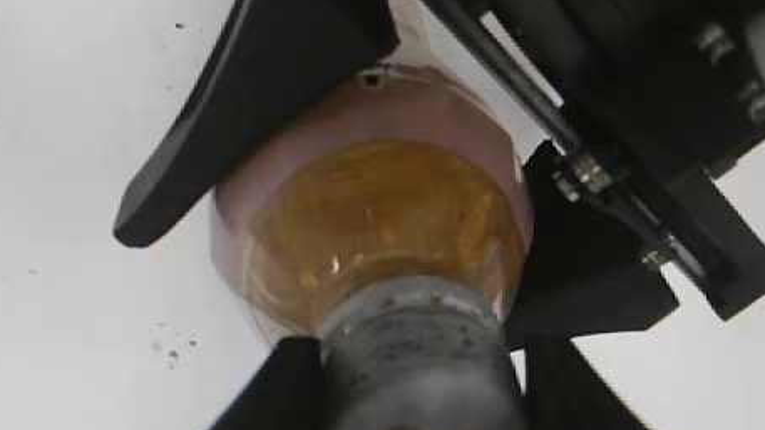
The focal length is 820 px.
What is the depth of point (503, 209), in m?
0.14
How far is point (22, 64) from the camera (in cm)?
27.8
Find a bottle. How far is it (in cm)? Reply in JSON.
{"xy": [372, 233], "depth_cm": 12.3}
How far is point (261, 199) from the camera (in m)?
0.13
